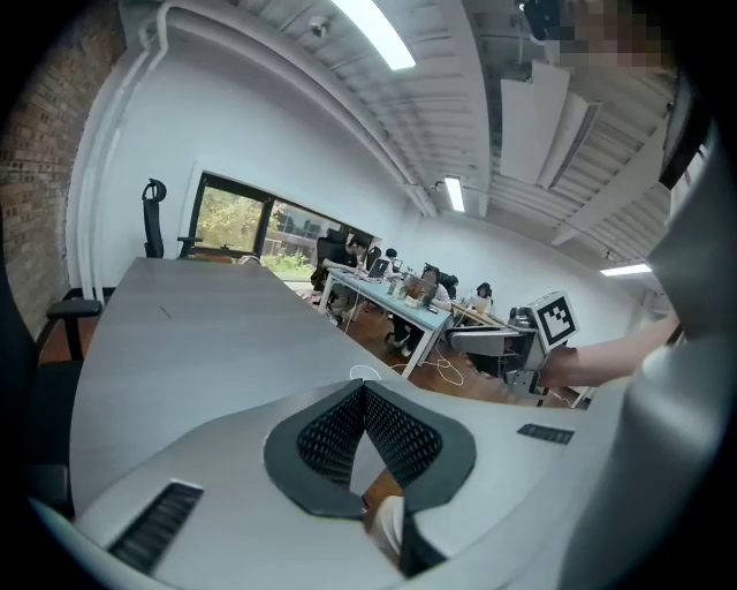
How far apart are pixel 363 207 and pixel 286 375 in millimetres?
3185

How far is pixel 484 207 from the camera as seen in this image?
112.06 inches

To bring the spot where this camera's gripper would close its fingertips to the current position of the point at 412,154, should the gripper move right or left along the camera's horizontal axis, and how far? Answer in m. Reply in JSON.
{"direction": "right", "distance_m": 0.801}

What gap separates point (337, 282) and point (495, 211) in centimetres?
384.2

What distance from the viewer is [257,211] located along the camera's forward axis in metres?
1.83

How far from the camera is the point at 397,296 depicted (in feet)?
4.77

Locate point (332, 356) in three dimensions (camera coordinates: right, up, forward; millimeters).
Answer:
(-110, -200, 525)

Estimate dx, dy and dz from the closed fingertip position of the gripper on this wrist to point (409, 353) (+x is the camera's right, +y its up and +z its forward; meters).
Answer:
(0.498, -0.665, 1.876)

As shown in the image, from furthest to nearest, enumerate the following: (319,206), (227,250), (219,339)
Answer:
(319,206) → (227,250) → (219,339)

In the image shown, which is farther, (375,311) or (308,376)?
(375,311)

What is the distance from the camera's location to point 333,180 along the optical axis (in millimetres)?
2268

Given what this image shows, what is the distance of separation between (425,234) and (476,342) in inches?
168.92

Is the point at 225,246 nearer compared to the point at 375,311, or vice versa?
the point at 225,246

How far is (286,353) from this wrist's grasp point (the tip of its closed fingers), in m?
0.44

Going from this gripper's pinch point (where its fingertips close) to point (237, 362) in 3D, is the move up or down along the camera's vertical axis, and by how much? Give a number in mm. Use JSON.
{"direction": "down", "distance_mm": 117}

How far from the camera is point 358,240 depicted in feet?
6.44

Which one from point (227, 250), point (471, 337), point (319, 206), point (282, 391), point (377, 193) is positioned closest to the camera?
point (471, 337)

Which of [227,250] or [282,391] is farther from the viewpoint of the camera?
[227,250]

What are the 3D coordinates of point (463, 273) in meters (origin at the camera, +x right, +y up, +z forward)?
(2.168, 0.440, 3.608)

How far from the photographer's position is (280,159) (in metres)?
1.57

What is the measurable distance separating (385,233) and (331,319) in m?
2.64

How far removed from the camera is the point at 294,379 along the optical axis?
384 millimetres

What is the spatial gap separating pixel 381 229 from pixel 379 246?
40.2 centimetres

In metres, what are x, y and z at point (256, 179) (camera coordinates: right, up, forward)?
(-1.196, 1.234, 1.495)

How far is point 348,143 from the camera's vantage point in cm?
209.4

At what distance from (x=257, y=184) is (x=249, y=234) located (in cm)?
63.1

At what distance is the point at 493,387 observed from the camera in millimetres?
1890
